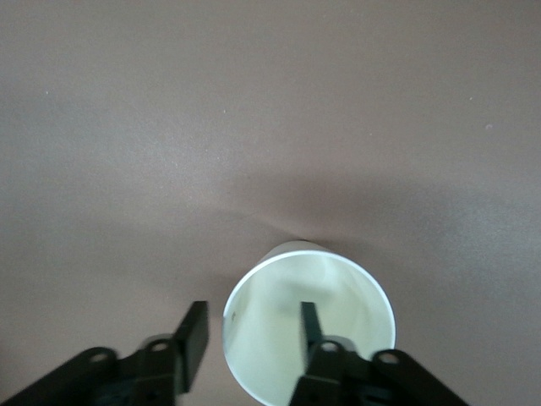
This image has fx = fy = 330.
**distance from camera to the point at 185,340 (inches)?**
4.9 inches

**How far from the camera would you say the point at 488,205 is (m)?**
0.222 metres

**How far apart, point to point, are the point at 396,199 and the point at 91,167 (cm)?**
21.1 centimetres

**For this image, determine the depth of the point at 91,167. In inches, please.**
8.9 inches

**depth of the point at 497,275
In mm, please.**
225 millimetres

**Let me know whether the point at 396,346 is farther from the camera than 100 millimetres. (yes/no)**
yes

